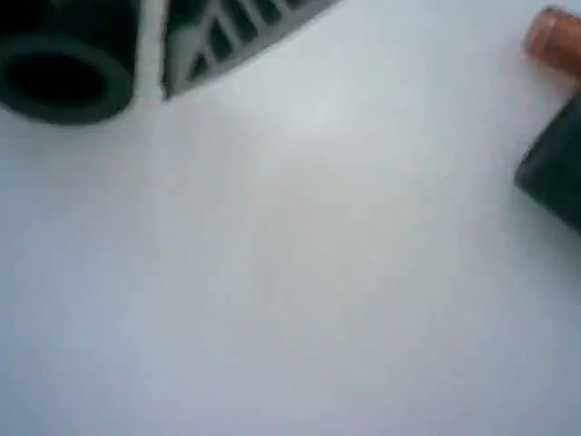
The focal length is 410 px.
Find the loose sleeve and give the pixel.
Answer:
[556, 175]

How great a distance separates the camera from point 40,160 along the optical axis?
0.149m
